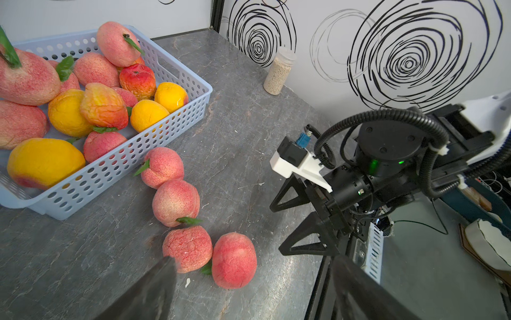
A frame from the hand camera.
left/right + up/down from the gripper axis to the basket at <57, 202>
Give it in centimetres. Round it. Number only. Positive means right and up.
(-25, -6)
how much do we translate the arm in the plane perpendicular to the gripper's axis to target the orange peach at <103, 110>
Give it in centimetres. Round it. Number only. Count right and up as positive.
(-23, +3)
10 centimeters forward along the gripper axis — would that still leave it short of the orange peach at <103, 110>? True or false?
true
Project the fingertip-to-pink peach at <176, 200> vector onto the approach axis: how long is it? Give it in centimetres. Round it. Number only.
15
